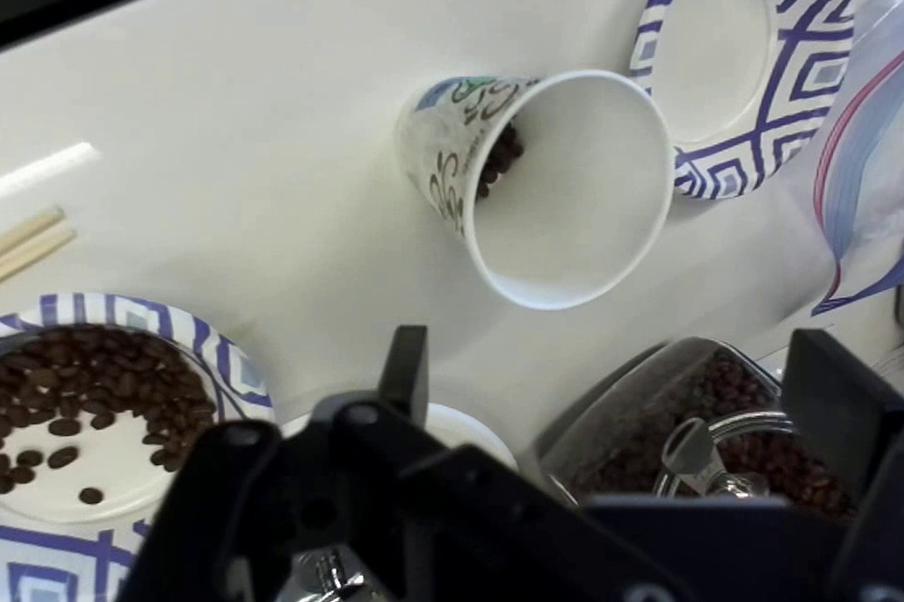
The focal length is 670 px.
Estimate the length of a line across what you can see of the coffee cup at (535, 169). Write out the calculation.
True size ≈ 8.6 cm
Opposite edges: (530, 78), (543, 310)
Size in pixels = √((543 - 530)² + (310 - 78)²) = 232 px
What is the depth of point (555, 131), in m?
0.300
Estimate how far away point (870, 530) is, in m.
0.079
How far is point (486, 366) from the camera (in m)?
0.397
